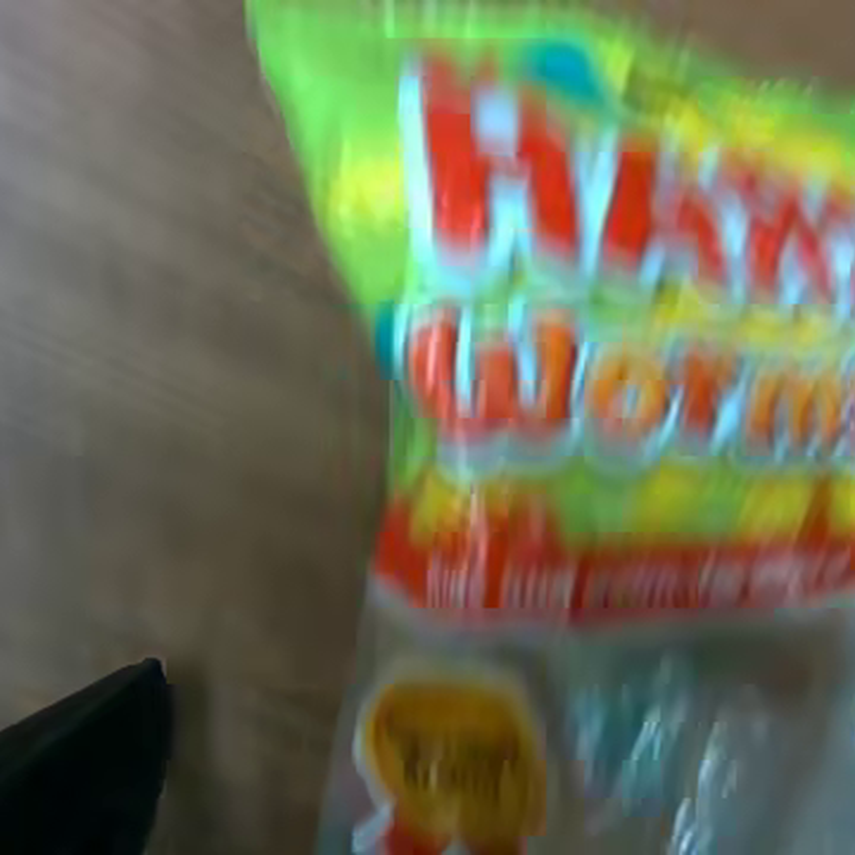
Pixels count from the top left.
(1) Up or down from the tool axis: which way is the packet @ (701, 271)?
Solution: up
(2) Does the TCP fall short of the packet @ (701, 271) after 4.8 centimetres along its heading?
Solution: no
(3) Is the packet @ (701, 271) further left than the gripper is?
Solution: no
